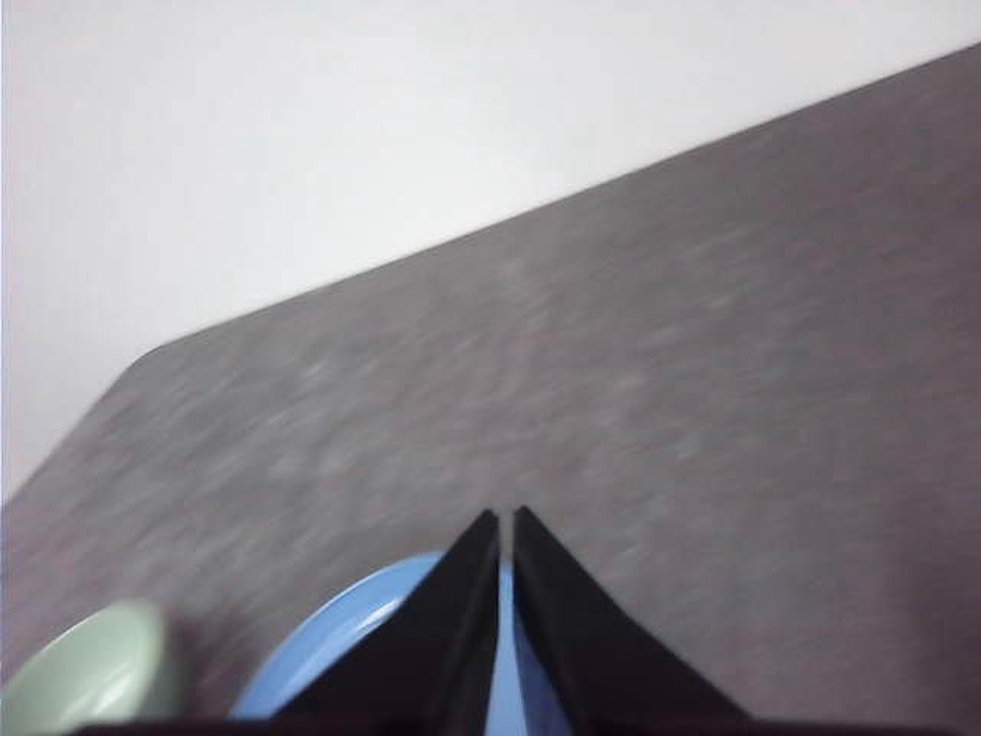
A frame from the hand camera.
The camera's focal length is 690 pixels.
Question: How far does the arm still need to advance before the fingertips are even with the plate at column 353, row 614, in cm?
Answer: 20.8 cm

Question: how far is the plate at column 353, row 614 off the gripper centerline, left or right, in cm?
Answer: 8.4 cm left

